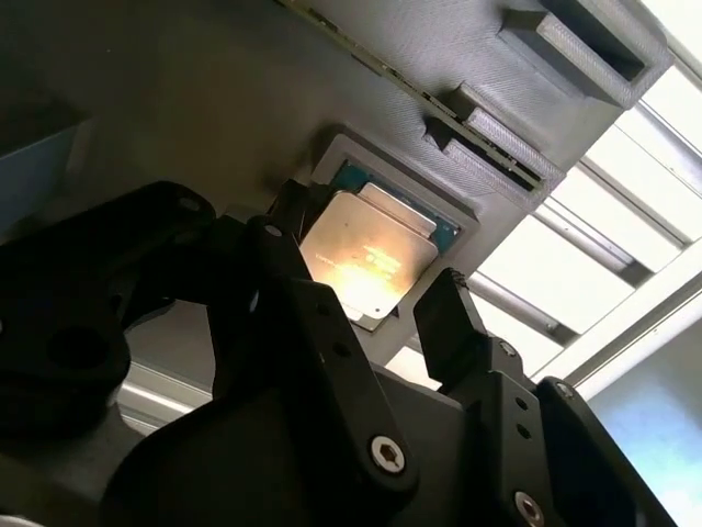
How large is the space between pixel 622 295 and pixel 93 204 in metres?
0.212

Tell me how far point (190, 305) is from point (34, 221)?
0.062 metres

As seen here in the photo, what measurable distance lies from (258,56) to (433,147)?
6.1cm

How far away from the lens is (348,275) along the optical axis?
0.151 metres

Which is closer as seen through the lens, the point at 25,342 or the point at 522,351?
the point at 25,342

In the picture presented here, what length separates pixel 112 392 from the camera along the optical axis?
0.200 feet

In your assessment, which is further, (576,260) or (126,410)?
(126,410)

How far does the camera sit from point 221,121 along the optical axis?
0.138 metres

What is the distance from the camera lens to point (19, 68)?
0.129 metres

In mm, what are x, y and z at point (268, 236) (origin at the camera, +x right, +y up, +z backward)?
(-21, 7, -112)

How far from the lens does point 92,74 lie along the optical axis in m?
0.129

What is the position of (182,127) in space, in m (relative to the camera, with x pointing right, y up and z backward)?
(-0.054, 0.043, -0.138)

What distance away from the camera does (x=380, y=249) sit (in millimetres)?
146

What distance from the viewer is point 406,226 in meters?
0.143

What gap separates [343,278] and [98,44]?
103mm

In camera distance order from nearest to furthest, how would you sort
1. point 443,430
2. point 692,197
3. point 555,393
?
point 443,430, point 555,393, point 692,197

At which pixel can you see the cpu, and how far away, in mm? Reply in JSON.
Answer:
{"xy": [368, 258], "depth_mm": 148}

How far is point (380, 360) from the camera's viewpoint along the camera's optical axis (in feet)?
0.622
